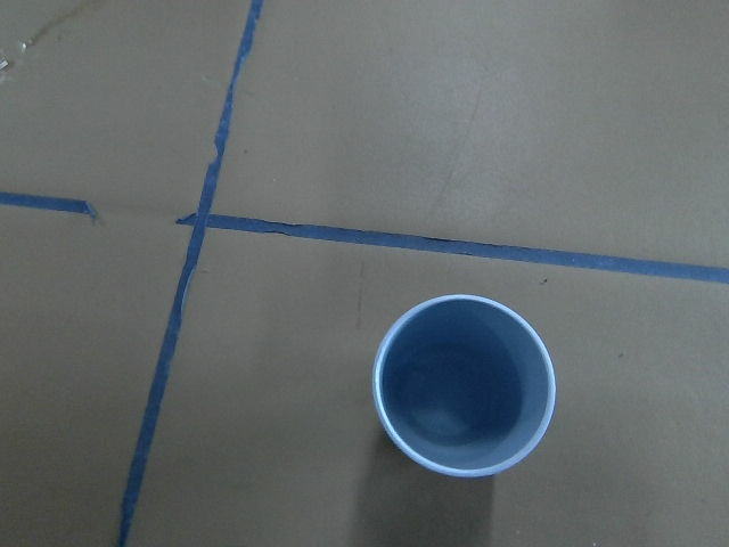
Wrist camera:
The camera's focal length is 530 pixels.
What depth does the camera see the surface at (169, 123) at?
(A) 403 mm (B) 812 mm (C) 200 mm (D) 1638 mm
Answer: A
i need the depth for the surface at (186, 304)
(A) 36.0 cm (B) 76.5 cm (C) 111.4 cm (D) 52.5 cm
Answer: A
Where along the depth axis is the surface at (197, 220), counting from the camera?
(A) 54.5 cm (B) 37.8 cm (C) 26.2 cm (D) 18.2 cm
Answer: B
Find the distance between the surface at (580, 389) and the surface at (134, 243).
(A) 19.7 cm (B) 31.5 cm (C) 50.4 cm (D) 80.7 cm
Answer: B
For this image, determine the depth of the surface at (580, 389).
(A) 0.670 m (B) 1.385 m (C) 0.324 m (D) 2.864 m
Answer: C
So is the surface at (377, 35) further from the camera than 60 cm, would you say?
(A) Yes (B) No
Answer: B
